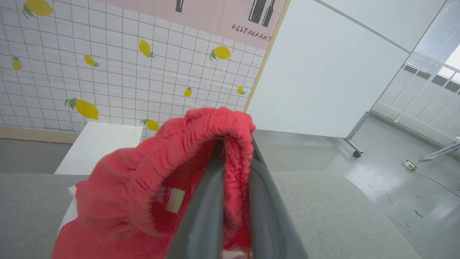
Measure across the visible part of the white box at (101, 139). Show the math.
Real size ≈ 26.1 cm
Edges: (58, 166), (126, 125)
Size in the image = sqrt((126 - 58)^2 + (166 - 125)^2) = 79 px
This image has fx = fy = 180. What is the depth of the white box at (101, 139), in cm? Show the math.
Depth = focal length * real size / size in the image = 180 * 26.1 / 79 = 59.5 cm
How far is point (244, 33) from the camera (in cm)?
64.0
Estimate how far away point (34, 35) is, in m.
0.495
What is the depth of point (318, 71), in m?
0.944
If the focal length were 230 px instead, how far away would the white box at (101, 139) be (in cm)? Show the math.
Depth = focal length * real size / size in the image = 230 * 26.1 / 79 = 76.0 cm
